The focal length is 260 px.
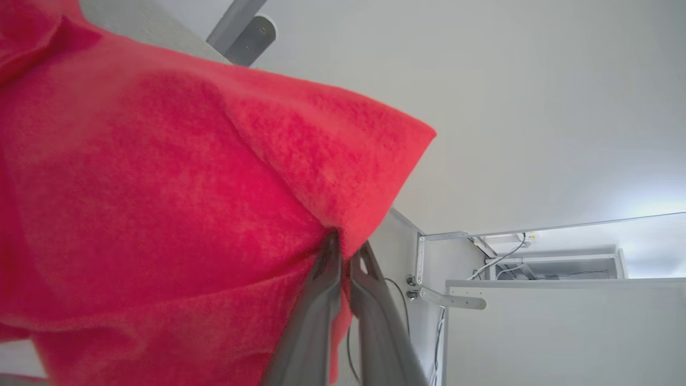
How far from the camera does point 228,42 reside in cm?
44.0
